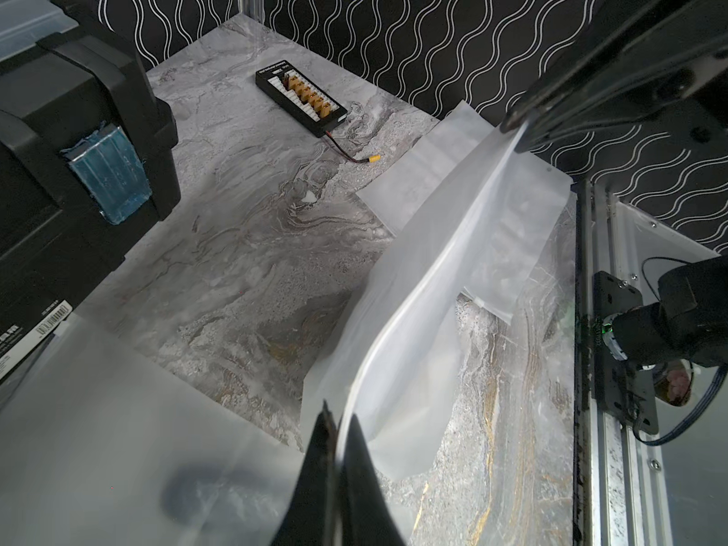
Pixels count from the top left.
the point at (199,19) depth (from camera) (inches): 17.4
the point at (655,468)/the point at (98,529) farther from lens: point at (655,468)
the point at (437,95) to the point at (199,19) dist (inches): 16.6
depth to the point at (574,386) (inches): 15.9
